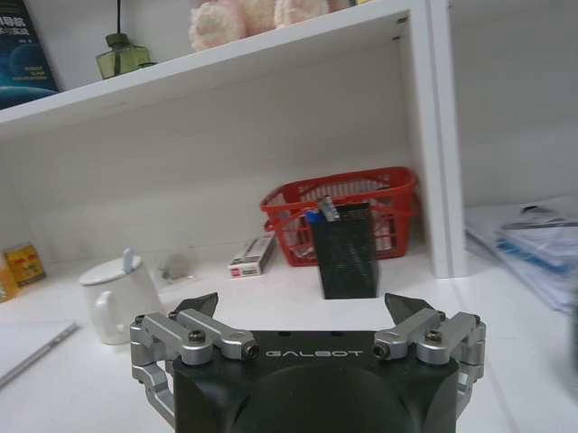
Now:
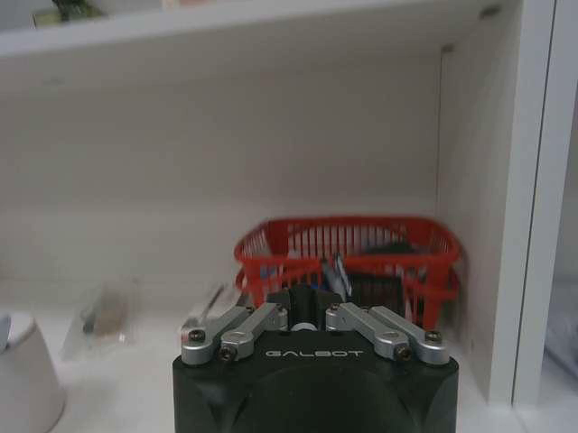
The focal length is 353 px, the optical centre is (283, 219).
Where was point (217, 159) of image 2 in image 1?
[240, 143]
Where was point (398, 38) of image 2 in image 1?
[353, 40]
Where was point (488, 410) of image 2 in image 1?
[435, 282]
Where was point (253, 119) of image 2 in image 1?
[263, 110]
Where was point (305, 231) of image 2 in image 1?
[313, 189]
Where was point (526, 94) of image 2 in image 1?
[423, 73]
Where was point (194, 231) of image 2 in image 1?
[230, 201]
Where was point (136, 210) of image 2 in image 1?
[185, 191]
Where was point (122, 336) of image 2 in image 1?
[191, 276]
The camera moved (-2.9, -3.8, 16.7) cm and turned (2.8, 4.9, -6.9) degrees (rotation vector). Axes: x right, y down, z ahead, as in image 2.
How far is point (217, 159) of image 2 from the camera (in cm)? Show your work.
Same point in image 1: (240, 143)
Lens distortion: small
Corrected for the turn = (240, 143) rotated by (-2.8, -4.9, 6.9) degrees = (218, 154)
Shift in y = 154 - 159 = -5 px, too small to triangulate
Estimated depth ≈ 53.2 cm
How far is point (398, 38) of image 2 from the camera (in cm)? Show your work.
Same point in image 1: (353, 40)
Lens distortion: small
Corrected for the turn = (353, 40) rotated by (-2.8, -4.9, 6.9) degrees = (340, 71)
Shift in x = 340 - 398 = -58 px
Pixels from centre = 340 - 283 = 57 px
Depth = (focal length * move right - pixels from centre * move ahead) / shift = (353 * (-2.9) - 57 * 16.7) / (-58) = (-1023.7 - 951.9) / (-58) = -1975.6 / (-58) = 34.1 cm
